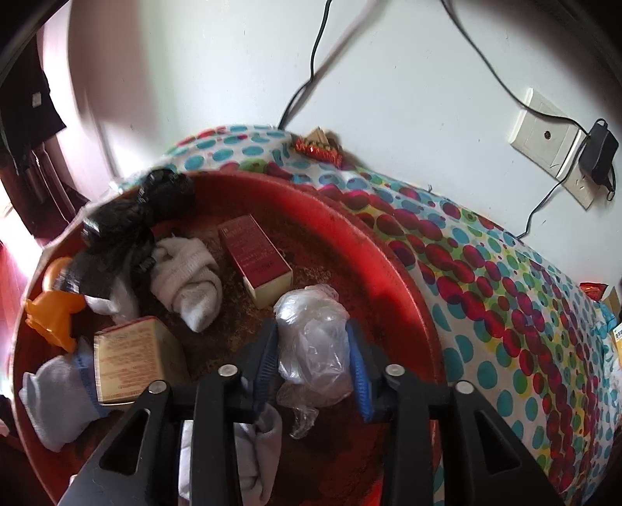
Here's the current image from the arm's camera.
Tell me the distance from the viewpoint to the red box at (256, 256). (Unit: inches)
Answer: 6.0 inches
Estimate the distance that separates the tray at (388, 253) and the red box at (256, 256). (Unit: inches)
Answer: 3.5 inches
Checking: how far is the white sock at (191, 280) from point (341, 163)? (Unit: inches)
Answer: 9.5 inches
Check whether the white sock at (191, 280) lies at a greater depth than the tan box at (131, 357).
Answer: Yes
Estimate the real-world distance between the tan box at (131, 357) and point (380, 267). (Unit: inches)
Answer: 6.2 inches
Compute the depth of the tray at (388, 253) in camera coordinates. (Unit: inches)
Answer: 6.1 inches
